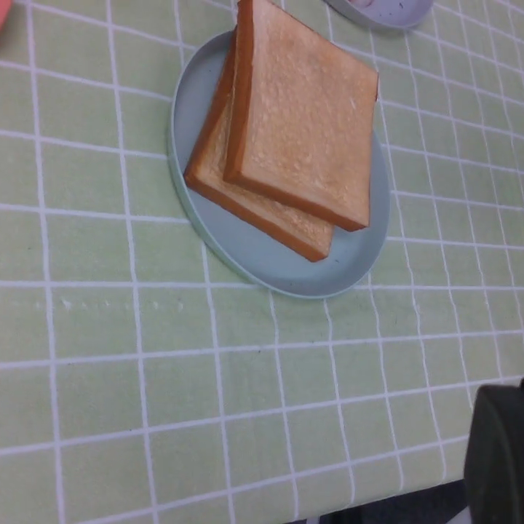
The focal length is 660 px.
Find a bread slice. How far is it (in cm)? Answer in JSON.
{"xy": [305, 93], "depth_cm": 41.2}
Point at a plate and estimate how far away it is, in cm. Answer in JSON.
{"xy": [260, 259], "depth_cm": 42.3}
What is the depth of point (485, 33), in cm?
68.5
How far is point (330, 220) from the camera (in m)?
0.428
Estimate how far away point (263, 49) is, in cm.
39.0
